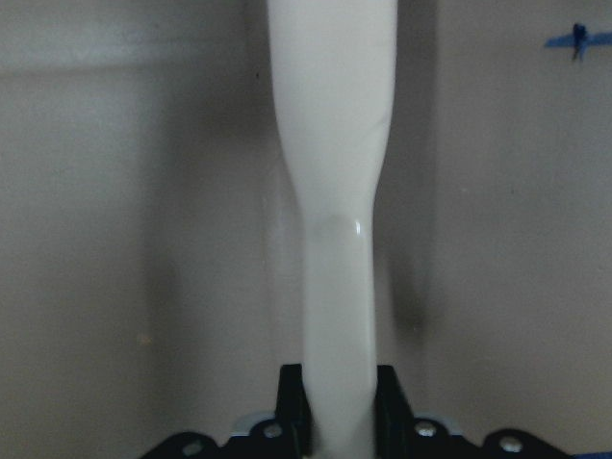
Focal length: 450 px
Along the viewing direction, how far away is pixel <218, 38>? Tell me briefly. Roughly 0.186 metres from the viewpoint.
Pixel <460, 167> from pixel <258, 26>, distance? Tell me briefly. About 0.106 metres apart.
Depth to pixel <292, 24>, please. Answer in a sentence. It's about 0.139 metres away.
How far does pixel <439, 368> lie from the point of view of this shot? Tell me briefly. Close to 0.234 metres.
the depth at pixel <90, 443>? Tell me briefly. 0.250 metres from the camera.
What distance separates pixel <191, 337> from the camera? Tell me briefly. 0.229 metres.
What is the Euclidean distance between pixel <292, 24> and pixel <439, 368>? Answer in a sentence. That's roughly 0.181 metres.
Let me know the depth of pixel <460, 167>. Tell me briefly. About 0.201 metres from the camera.
